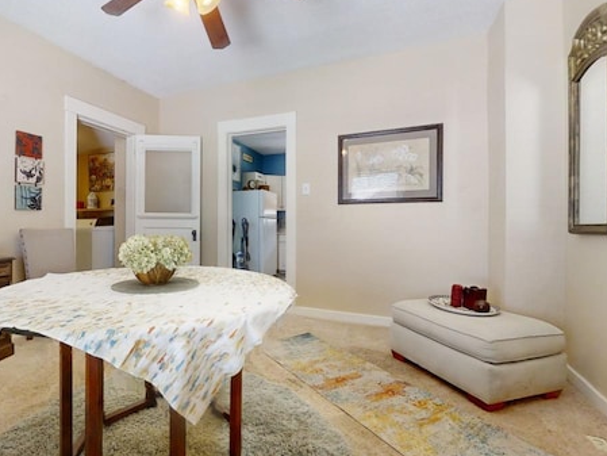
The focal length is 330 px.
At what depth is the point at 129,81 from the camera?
330 cm

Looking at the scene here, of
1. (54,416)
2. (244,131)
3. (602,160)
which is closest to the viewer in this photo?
(54,416)

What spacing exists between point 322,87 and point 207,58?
1.16m

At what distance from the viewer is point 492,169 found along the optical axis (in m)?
2.84

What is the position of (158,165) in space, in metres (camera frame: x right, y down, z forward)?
(-1.70, -0.73, 3.57)

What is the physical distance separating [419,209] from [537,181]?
2.72ft

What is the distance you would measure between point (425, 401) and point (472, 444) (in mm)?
336

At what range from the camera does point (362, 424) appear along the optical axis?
158 centimetres

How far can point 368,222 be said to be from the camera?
3.21 meters

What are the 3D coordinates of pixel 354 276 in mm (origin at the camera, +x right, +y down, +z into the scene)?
(461, 467, 3264)

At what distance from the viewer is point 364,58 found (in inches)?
126

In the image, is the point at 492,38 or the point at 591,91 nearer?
the point at 591,91

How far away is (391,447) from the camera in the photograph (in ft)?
4.73

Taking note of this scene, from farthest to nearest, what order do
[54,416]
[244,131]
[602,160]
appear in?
[244,131]
[602,160]
[54,416]

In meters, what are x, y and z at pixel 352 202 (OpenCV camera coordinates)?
(0.43, -0.25, 3.23)

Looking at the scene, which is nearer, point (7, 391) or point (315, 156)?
point (7, 391)

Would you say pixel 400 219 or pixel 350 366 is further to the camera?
pixel 400 219

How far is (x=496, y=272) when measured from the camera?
9.00ft

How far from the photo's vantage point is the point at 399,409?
5.69 feet

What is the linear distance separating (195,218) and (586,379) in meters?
3.31

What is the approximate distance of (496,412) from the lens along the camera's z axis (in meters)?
1.80

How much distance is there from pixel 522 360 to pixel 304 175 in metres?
2.24

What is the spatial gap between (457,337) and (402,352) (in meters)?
0.49
